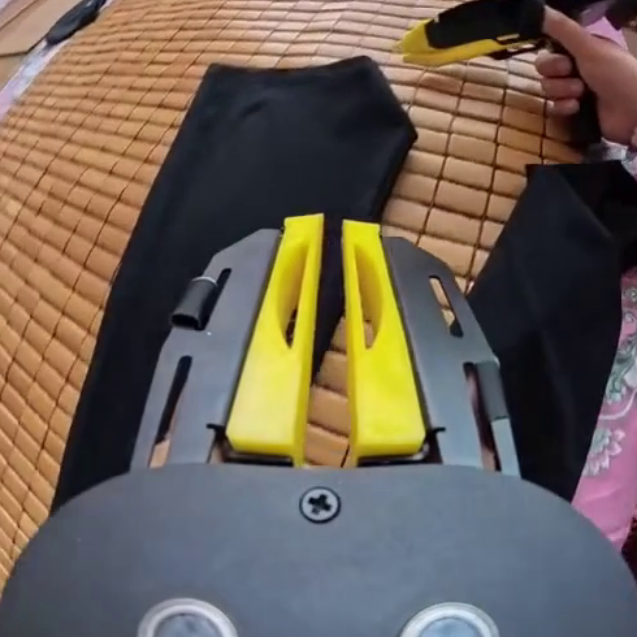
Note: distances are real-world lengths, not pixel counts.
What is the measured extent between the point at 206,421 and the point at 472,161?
0.974 feet

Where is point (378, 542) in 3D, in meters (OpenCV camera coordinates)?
(0.008, 0.034, 0.051)

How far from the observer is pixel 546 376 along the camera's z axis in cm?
20.4

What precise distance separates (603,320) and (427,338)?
205 mm

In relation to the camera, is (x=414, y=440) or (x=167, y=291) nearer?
(x=414, y=440)

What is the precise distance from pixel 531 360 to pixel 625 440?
0.388ft

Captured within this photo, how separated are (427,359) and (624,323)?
25.0cm

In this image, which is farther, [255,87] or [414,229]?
[255,87]

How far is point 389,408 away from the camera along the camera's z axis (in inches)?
2.88

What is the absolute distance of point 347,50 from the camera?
0.33 metres

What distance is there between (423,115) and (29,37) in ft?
3.40

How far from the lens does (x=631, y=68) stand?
16.1 centimetres

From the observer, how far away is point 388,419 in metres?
0.07

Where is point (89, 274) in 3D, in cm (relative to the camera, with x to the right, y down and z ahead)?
(-23.4, -3.2, 33.4)

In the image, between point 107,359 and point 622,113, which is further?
point 107,359

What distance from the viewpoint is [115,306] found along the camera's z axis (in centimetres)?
31.5

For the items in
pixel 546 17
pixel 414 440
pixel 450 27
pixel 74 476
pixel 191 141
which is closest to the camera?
pixel 414 440

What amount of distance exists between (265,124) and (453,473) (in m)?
0.35

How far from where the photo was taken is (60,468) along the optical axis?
0.29 m

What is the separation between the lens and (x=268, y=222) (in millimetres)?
295

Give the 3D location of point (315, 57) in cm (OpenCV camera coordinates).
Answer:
(-0.7, -28.8, 33.9)

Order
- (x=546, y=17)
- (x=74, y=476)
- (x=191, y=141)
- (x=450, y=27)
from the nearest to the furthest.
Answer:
(x=546, y=17), (x=450, y=27), (x=74, y=476), (x=191, y=141)

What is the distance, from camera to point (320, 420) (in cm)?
25.6
